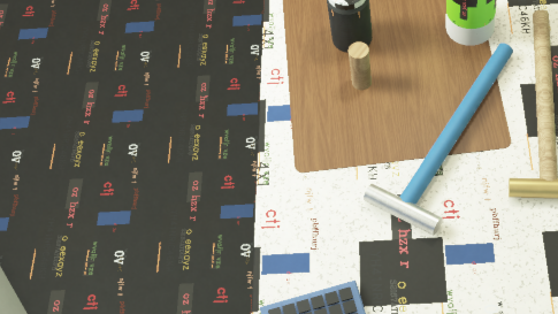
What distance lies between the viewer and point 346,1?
1.358 m

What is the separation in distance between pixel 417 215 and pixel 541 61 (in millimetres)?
319

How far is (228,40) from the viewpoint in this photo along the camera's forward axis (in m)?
2.705

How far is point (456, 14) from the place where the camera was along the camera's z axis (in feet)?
4.546

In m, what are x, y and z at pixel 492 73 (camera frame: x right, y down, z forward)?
(0.317, -0.124, 1.372)

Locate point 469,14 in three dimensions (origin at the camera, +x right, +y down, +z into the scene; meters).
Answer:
(0.282, -0.211, 1.371)

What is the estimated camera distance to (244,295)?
89.67 inches

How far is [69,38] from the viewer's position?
2789mm

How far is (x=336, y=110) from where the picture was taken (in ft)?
4.596

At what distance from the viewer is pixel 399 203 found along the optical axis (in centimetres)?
127.5

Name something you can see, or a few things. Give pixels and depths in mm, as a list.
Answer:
- jar [349,12]: 1370 mm
- cylinder [360,66]: 1365 mm
- hammer [438,152]: 1311 mm

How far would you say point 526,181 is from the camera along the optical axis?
4.152 feet
